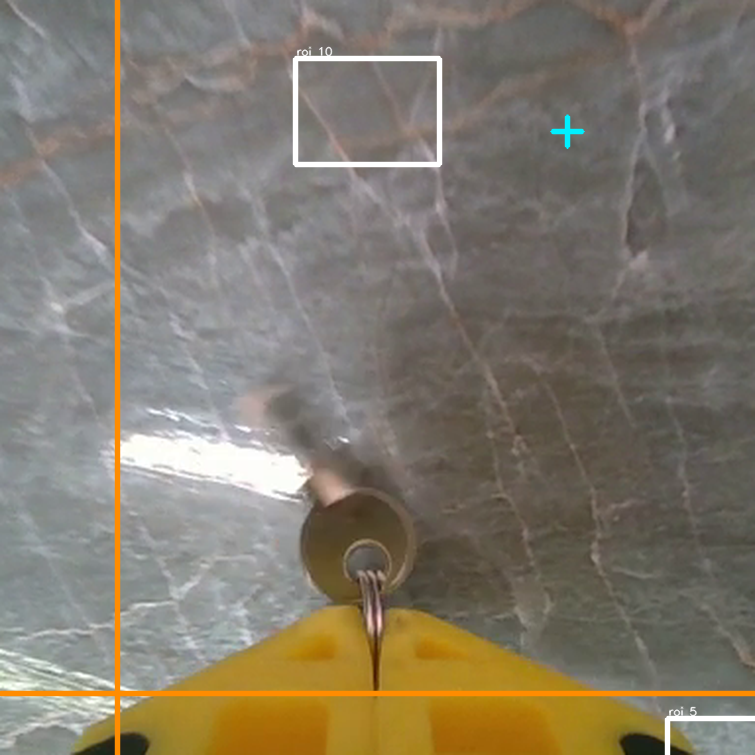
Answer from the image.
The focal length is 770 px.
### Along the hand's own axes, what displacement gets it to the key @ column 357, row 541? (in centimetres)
left 0.4 cm, up 0.9 cm and forward 1.0 cm

